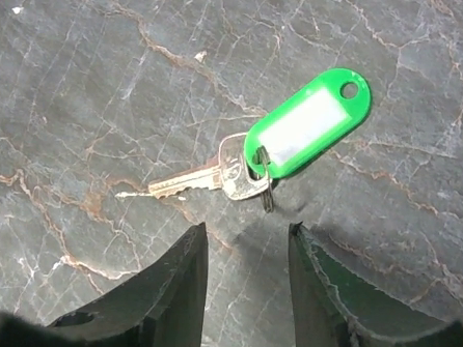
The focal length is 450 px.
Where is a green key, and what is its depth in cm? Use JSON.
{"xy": [326, 110], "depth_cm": 15.2}
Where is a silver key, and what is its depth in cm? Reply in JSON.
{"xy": [222, 174], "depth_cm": 16.9}
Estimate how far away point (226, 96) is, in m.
0.17
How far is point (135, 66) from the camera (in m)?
0.19
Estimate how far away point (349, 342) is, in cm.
6.0
